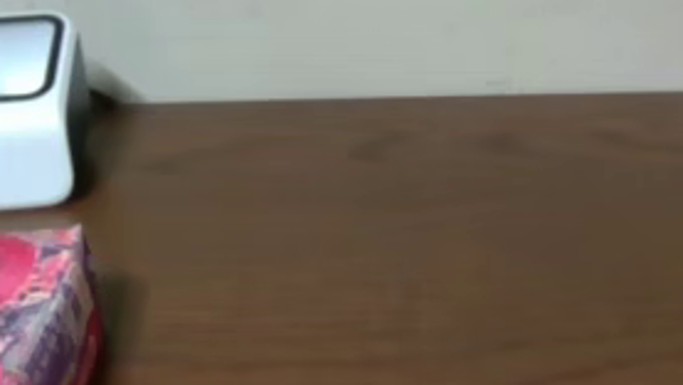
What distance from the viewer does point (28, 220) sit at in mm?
472

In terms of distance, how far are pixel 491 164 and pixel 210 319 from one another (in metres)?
0.217

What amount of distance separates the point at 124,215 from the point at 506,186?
0.752 feet

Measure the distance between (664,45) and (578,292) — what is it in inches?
10.88

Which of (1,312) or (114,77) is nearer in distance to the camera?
(1,312)

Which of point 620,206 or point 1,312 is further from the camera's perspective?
point 620,206

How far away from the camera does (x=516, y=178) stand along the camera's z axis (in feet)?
1.617

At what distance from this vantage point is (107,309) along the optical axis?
1.296ft

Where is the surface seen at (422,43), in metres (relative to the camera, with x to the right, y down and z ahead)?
(0.059, -0.109, 0.589)

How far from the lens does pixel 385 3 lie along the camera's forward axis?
57.7cm

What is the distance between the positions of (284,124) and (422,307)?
0.228 meters

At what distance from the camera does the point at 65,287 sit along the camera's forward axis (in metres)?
0.324

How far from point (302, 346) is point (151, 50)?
31.5 cm

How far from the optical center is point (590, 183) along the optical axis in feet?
1.596

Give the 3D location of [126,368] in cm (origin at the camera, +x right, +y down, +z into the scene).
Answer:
(-9.6, 7.9, 35.6)

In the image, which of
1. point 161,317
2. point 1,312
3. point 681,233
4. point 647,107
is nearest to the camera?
point 1,312

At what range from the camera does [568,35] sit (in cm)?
58.5

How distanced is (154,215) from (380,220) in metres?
0.133

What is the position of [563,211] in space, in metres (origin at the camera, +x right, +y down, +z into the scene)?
(0.127, 0.011, 0.459)

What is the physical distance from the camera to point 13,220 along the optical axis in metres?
0.472

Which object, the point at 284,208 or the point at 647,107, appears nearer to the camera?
the point at 284,208

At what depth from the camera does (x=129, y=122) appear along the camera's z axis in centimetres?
58.8

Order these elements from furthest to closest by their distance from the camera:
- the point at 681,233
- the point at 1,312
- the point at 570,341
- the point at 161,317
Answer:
the point at 681,233 > the point at 161,317 > the point at 570,341 > the point at 1,312
